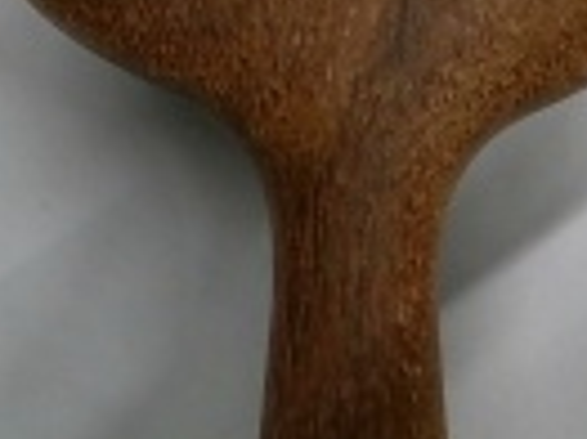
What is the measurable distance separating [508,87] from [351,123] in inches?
0.66

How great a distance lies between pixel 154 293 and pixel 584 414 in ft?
0.187

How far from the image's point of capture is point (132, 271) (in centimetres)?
12.3

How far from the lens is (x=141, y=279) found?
0.123 metres

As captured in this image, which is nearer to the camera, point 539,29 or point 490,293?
point 539,29

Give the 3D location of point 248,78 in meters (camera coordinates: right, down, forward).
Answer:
(-0.005, -0.014, 0.095)

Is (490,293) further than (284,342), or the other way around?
(490,293)

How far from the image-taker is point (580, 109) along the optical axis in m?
0.136

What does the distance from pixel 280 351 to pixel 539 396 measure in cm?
4.5

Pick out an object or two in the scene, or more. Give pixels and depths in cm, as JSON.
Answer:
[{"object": "handle", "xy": [351, 378], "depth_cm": 9.7}]

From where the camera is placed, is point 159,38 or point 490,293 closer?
point 159,38

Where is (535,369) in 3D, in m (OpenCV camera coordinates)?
(0.031, 0.019, 0.129)

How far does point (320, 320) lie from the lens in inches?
3.81

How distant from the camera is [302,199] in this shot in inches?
3.81

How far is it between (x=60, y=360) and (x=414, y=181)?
0.051 m

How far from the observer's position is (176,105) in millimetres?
128

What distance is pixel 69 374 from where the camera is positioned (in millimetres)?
120

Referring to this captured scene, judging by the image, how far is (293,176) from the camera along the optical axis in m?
0.096
